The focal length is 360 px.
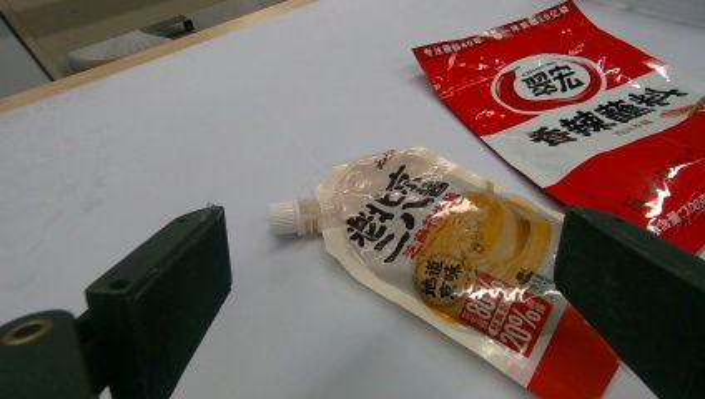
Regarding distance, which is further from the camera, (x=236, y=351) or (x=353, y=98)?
(x=353, y=98)

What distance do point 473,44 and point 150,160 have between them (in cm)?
26.9

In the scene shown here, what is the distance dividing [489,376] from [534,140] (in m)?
0.15

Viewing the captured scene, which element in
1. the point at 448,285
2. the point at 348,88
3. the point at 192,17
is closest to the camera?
the point at 448,285

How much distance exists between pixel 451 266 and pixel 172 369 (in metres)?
0.12

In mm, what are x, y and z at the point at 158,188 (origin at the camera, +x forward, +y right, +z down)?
(237, -128, -7)

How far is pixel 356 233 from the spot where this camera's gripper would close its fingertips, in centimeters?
8.0

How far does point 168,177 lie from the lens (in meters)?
0.24

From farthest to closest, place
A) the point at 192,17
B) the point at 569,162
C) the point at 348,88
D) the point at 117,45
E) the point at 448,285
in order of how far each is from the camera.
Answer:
1. the point at 192,17
2. the point at 117,45
3. the point at 348,88
4. the point at 569,162
5. the point at 448,285

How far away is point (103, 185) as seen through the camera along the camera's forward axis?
9.59 inches

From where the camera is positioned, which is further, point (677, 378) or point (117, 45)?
point (117, 45)

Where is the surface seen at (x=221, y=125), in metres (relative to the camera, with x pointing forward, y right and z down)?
(0.279, -0.101, -0.057)

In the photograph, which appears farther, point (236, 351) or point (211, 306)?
point (236, 351)

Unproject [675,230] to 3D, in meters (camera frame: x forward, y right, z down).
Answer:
(0.166, 0.150, 0.014)

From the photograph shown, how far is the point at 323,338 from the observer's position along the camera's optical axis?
16.1 centimetres

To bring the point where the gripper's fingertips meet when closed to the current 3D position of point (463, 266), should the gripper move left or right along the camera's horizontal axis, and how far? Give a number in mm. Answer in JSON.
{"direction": "right", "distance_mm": 39}

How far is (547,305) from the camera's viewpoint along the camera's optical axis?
14.0cm

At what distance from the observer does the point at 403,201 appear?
200 mm

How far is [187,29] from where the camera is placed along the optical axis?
1903 millimetres

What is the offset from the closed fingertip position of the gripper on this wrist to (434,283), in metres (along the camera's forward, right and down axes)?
(0.048, 0.027, 0.030)

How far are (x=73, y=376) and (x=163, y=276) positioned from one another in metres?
0.02

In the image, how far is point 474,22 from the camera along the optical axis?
362 mm

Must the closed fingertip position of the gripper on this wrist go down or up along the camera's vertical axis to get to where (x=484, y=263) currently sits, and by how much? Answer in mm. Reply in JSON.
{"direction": "down", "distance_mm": 21}

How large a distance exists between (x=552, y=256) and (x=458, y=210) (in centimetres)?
4.8

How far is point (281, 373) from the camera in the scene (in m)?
0.15

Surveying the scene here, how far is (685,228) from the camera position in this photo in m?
0.17

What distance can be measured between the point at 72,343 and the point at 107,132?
289mm
